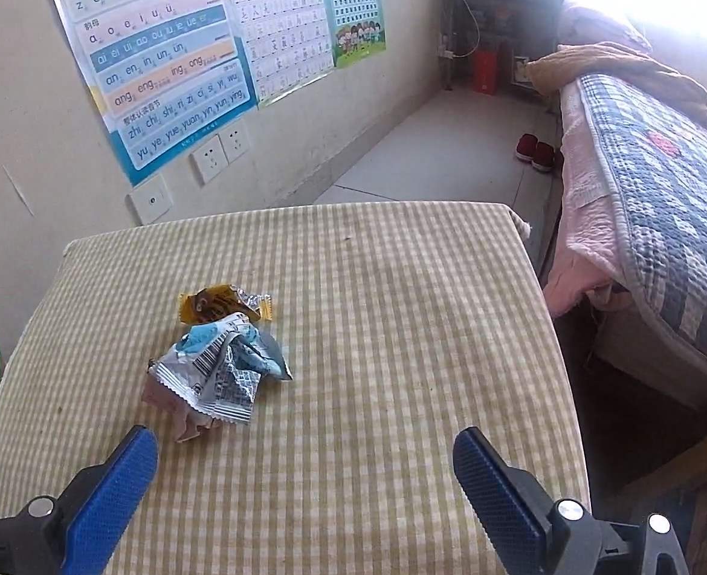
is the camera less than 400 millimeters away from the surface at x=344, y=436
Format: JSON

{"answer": true}

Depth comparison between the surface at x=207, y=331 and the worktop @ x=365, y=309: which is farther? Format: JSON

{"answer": "worktop @ x=365, y=309"}

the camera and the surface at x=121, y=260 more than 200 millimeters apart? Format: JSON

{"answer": true}

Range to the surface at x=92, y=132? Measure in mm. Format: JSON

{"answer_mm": 497}

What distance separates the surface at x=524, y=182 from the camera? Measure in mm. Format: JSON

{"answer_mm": 1235}

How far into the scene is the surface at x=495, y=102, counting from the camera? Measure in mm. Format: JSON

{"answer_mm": 1841}

